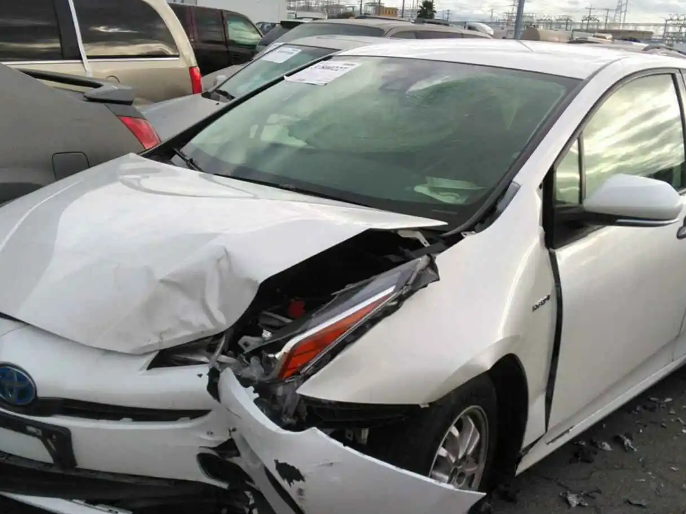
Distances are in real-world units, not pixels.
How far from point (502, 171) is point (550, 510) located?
4.30 feet

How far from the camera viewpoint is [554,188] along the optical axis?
9.71 feet

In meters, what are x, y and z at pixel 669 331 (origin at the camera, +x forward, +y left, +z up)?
(3.71, -1.44, -0.33)

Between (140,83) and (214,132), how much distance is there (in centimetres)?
442

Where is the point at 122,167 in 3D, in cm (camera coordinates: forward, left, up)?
(345, 89, 36)

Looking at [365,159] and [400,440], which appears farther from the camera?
[365,159]

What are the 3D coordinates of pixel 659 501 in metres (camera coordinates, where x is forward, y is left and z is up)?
(3.33, -1.26, -0.98)

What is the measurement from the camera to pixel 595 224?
292cm

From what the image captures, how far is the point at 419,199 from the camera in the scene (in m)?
2.96

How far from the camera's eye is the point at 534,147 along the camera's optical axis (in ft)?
9.89

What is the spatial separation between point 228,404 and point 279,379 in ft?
0.47

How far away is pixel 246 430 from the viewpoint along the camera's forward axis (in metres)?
2.12

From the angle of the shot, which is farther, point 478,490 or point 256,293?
point 478,490

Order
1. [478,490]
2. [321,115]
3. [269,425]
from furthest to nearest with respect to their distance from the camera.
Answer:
[321,115] > [478,490] > [269,425]

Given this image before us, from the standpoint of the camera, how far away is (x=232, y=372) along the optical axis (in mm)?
2194

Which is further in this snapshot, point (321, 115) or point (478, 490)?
point (321, 115)

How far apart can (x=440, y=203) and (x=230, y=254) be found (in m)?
0.82

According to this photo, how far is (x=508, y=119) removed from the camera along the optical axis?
3210 mm

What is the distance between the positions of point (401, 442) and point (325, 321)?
406mm

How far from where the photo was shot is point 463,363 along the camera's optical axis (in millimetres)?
2384

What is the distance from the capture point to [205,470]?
2.29 meters

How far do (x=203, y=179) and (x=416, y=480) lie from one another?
5.22ft

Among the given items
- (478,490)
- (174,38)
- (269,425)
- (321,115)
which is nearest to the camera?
(269,425)
